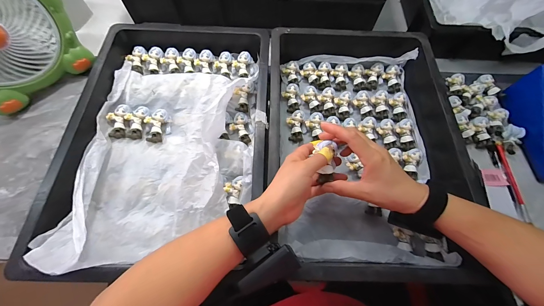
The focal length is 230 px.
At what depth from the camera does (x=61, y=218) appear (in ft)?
1.079

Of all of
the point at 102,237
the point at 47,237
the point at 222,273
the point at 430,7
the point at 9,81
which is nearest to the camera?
the point at 222,273

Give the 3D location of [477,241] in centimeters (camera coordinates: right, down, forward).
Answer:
(22.7, 9.8, 25.9)

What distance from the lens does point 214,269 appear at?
0.254 meters

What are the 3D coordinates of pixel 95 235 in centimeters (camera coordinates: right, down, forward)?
(-26.2, 12.3, 34.8)

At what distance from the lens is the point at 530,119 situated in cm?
41.6

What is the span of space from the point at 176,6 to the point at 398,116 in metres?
0.522

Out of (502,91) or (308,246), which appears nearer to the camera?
(308,246)

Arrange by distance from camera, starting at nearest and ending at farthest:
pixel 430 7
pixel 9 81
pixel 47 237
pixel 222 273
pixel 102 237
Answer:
1. pixel 222 273
2. pixel 47 237
3. pixel 102 237
4. pixel 9 81
5. pixel 430 7

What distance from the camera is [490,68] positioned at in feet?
1.642

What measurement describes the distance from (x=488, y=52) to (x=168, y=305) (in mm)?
716

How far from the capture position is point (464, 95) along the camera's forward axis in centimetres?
47.3

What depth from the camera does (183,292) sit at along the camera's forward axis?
9.42 inches

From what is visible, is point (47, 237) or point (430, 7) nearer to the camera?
point (47, 237)

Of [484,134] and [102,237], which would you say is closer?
[102,237]

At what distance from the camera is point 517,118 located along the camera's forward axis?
43.9cm

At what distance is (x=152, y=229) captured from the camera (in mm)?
354

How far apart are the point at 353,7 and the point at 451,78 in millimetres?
254

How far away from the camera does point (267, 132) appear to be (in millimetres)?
370

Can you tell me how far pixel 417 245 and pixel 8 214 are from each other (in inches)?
27.16

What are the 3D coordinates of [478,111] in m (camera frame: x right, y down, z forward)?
(0.399, -0.081, 0.453)

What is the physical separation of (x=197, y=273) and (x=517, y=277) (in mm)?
339

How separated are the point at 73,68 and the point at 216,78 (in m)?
0.308
